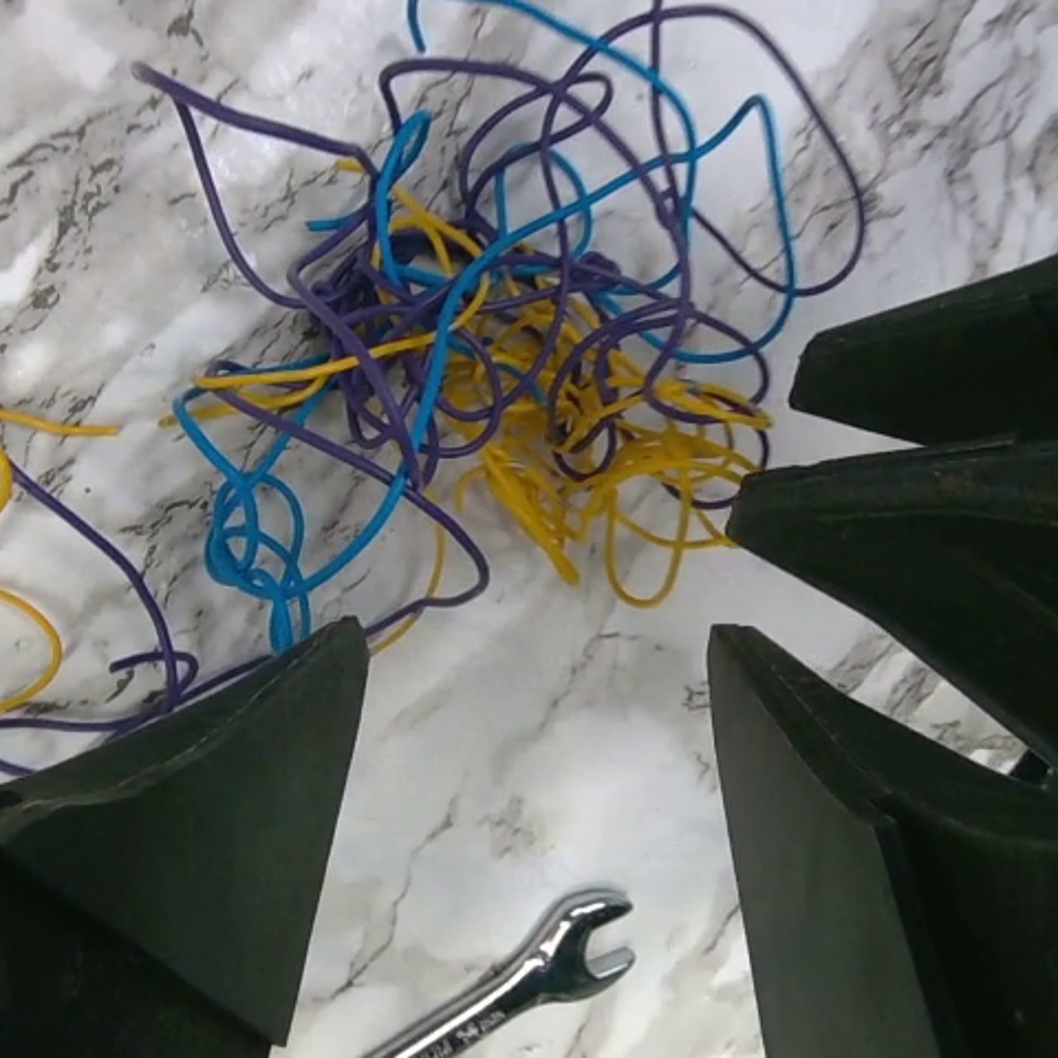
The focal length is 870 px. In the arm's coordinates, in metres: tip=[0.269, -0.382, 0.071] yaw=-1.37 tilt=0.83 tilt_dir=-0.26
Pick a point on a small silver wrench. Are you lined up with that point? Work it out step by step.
Small silver wrench: at (552, 968)
Where the gripper would land, going straight down: (450, 592)
Gap right in the image ≈ 0.024 m
Gap up in the image ≈ -0.101 m
Image right, in the arm's axes = (cos(yaw), sin(yaw)) = (cos(-1.37), sin(-1.37)) = (0.199, -0.980)
Image up, in the arm's axes = (-sin(yaw), cos(yaw)) = (0.980, 0.199)
Move = gap right * image right + gap up * image up = 0.024 * (0.199, -0.980) + (-0.101) * (0.980, 0.199) = (-0.094, -0.044) m
Target = tip + move = (0.269, -0.382) + (-0.094, -0.044) = (0.175, -0.426) m
Distance to move = sqrt((-0.094)^2 + (-0.044)^2) = 0.104 m
Lined up (within 0.02 m)? 0.104 >= 0.02, so no
